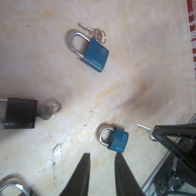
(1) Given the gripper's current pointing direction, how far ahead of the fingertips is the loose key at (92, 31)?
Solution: The gripper's remaining advance to be level with the loose key at (92, 31) is 13.9 cm.
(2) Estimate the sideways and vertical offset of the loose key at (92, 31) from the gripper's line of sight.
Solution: Getting the TCP in line with the loose key at (92, 31) takes 1.3 cm to the left and 9.6 cm up.
